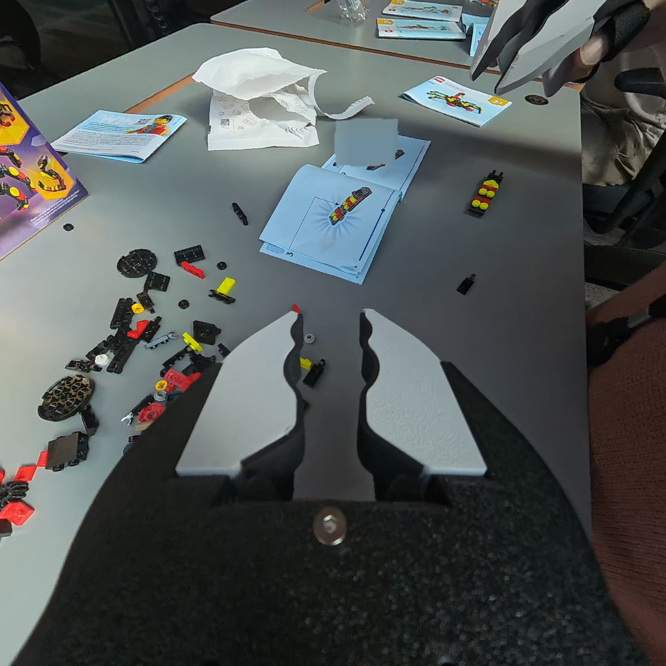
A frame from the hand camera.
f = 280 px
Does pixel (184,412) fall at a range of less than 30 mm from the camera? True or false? False
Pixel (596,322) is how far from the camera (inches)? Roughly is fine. The camera is 9 in from pixel (596,322).
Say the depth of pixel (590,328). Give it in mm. Roughly 231 mm.
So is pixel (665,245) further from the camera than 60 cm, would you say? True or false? True
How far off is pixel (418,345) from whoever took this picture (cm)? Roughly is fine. 10 cm or so.
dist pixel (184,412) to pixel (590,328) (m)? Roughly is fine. Roughly 0.30 m.
